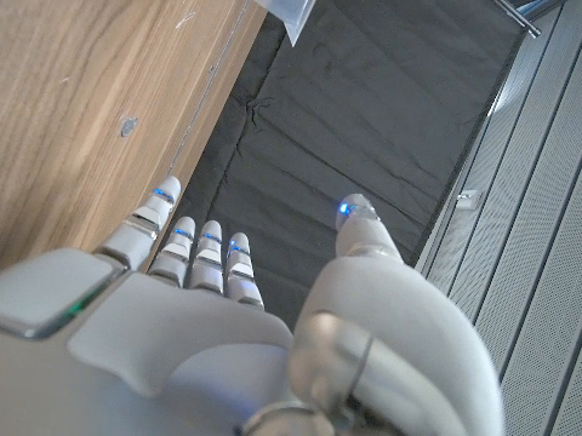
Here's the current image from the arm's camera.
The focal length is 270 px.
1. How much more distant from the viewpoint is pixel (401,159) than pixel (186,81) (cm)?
70.5cm.
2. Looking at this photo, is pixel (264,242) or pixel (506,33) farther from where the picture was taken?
Pixel (506,33).
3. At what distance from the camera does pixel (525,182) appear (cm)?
170.8cm.
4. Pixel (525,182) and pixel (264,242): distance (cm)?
166.3cm.
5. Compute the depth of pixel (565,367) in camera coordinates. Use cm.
123.9cm.
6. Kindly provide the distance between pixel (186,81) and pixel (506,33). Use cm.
124.4cm.
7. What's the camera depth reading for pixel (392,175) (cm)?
99.9cm.
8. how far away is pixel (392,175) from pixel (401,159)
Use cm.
6.3cm.
